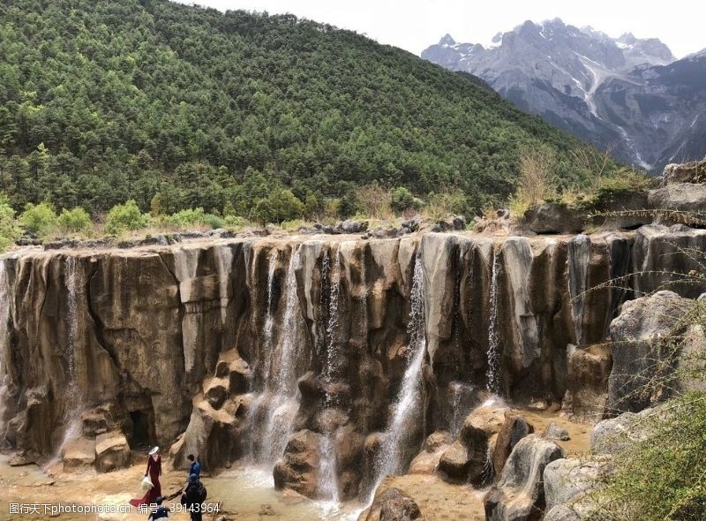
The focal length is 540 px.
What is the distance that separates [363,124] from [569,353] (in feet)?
138

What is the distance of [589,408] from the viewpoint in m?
10.6

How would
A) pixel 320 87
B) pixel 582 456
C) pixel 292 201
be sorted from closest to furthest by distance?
1. pixel 582 456
2. pixel 292 201
3. pixel 320 87

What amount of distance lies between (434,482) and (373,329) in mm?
4168

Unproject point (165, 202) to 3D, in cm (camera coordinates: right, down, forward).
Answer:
(-1218, -376, 3522)

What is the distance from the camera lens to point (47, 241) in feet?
72.6

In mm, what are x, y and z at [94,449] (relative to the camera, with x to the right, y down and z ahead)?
(-7203, 5282, 15125)

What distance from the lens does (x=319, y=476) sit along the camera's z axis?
12883mm

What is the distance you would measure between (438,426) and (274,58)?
59785mm

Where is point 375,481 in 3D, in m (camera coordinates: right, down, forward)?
(0.52, 5.10, 12.50)

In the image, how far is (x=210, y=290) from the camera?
632 inches

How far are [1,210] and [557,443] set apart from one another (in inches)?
1218

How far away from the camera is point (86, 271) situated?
16.0m

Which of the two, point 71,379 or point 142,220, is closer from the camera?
point 71,379

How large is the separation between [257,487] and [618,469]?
1004 centimetres

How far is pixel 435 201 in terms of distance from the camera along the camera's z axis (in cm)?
2723

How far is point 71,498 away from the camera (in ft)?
43.7

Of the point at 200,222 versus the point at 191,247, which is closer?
the point at 191,247

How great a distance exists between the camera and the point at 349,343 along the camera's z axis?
13.9 metres

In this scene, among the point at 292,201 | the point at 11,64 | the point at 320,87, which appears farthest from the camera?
the point at 320,87

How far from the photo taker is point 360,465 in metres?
12.9

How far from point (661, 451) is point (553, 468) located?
299 cm

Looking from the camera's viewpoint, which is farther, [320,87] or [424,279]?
[320,87]
